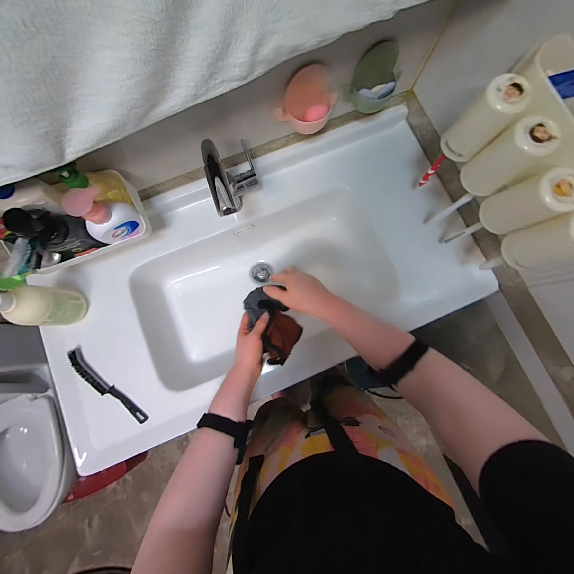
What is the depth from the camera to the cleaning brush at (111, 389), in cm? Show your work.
Opposite edges: (68, 351), (142, 424)
True span parallel to the image plane ≈ 23.1 cm
Apparent span = √((142 - 68)² + (424 - 351)²) = 104 px
Focal length ≈ 240 px
Depth = focal length · true span / apparent span = 240 · 23.1 / 104 = 53.3 cm
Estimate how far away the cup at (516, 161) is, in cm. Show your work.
Opposite edges: (465, 190), (554, 122)
True span parallel to the image plane ≈ 17.2 cm
Apparent span = √((554 - 465)² + (190 - 122)²) = 112 px
Depth = focal length · true span / apparent span = 240 · 17.2 / 112 = 36.9 cm
